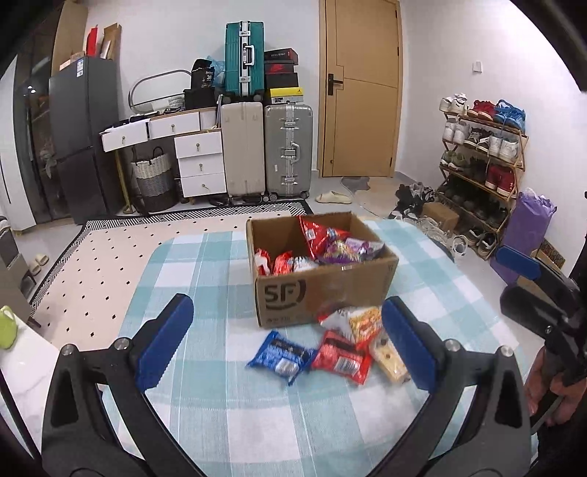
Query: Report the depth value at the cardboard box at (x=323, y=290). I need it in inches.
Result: 13.4 in
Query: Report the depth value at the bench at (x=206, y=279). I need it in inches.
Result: 18.8 in
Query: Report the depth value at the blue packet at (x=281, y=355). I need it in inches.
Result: 11.8 in
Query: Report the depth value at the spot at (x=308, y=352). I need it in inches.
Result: 12.3 in
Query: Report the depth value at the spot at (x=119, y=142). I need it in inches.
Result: 57.4 in
